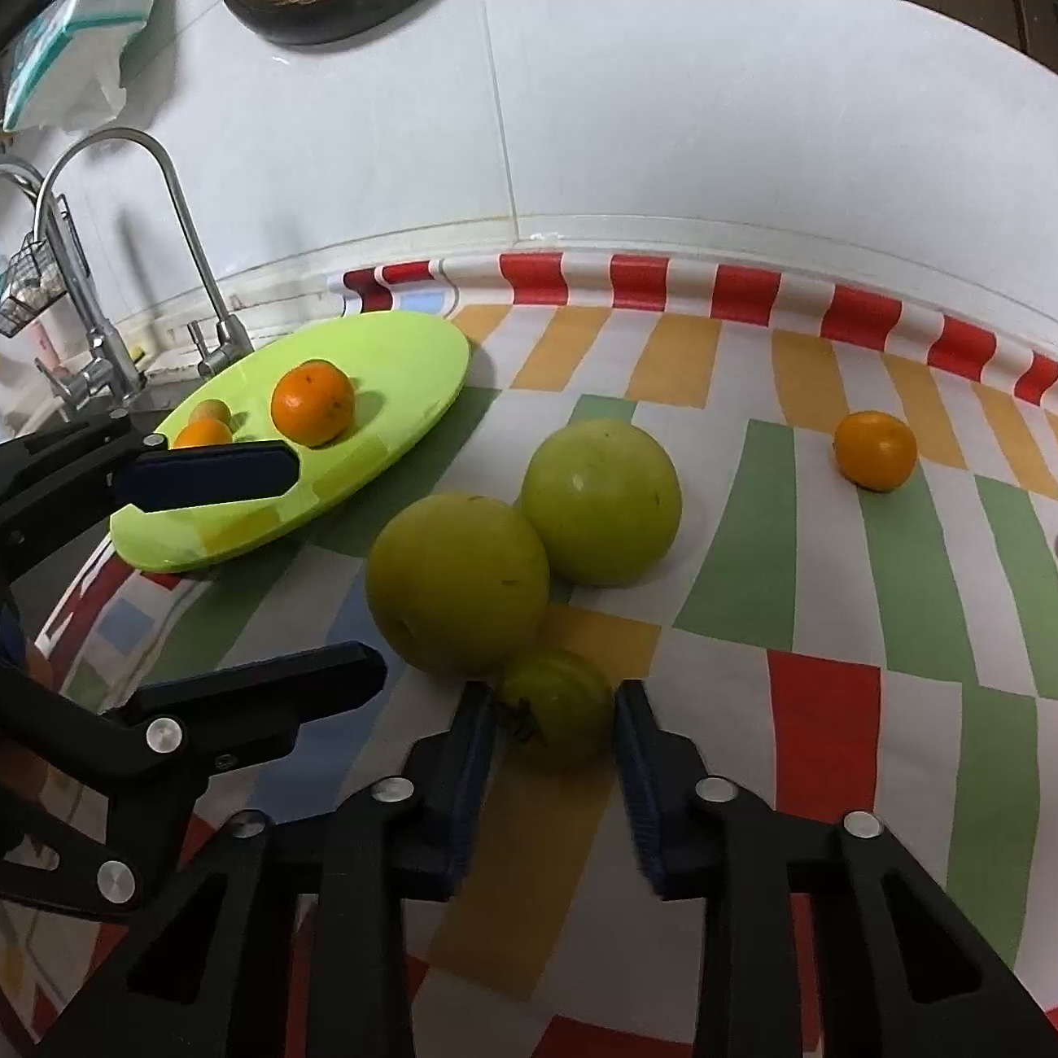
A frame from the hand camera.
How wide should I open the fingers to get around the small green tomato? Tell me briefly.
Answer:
Approximately 1.0 inches.
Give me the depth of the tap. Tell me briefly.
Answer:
The camera is 9.2 inches from the tap.
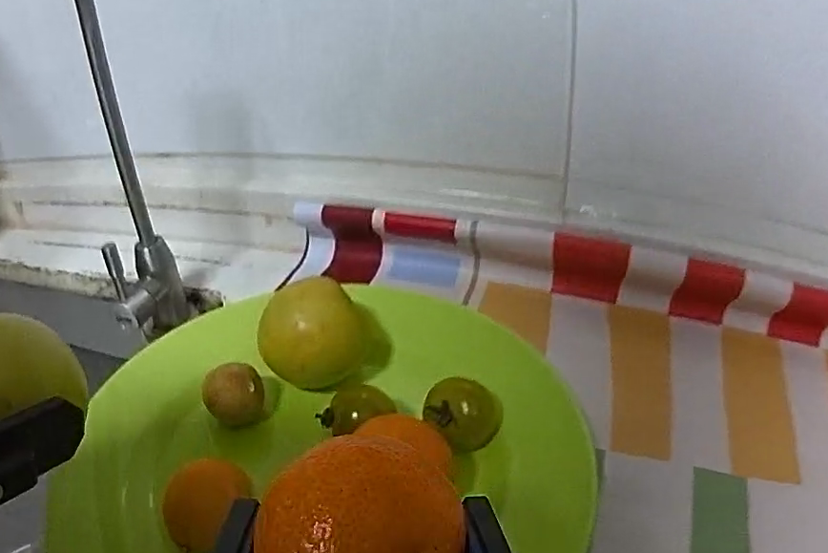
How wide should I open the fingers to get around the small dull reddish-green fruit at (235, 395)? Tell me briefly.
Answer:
Approximately 1.1 inches.
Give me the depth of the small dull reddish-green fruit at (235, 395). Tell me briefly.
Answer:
The camera is 9.6 inches from the small dull reddish-green fruit at (235, 395).
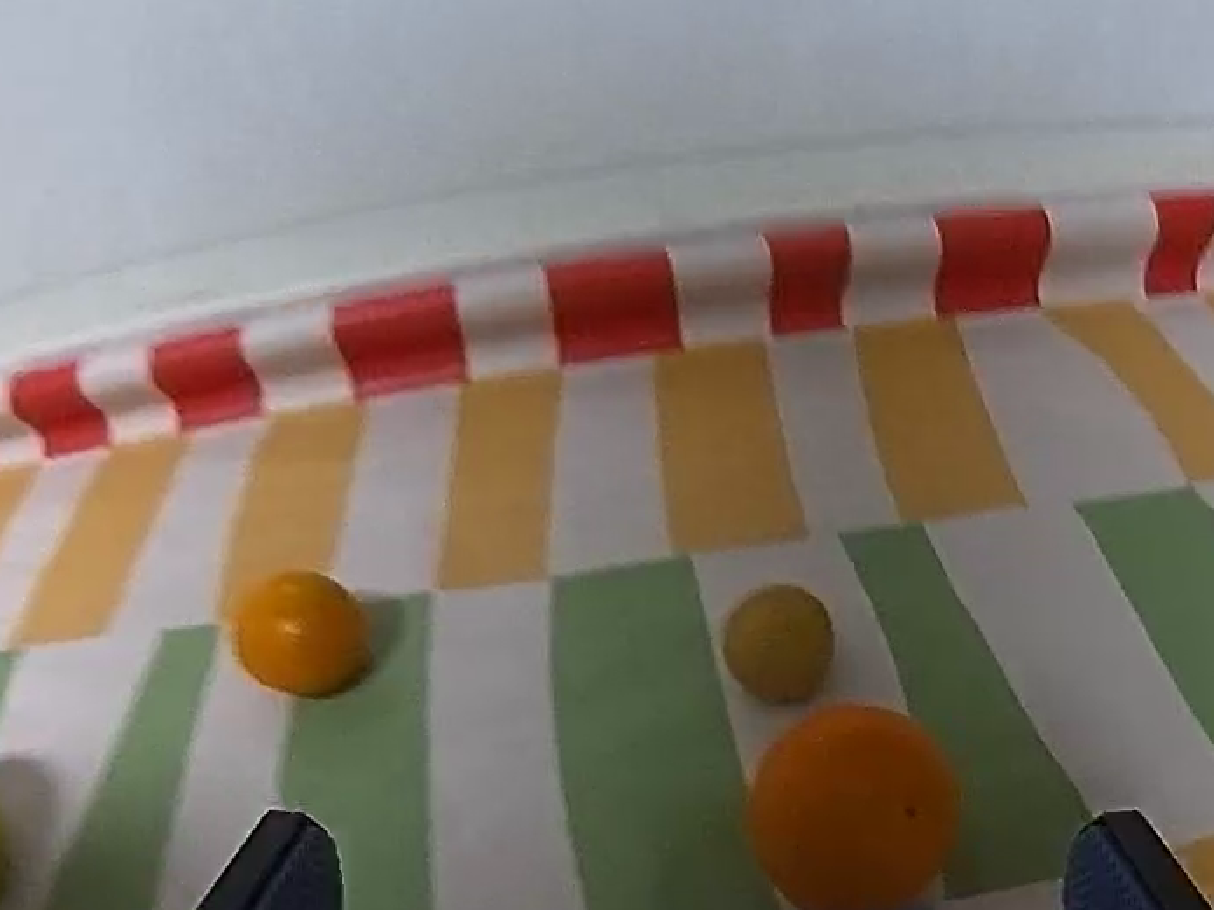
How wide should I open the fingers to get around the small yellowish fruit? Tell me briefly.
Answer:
Approximately 1.0 inches.
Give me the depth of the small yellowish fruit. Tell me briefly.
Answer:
The camera is 9.4 inches from the small yellowish fruit.
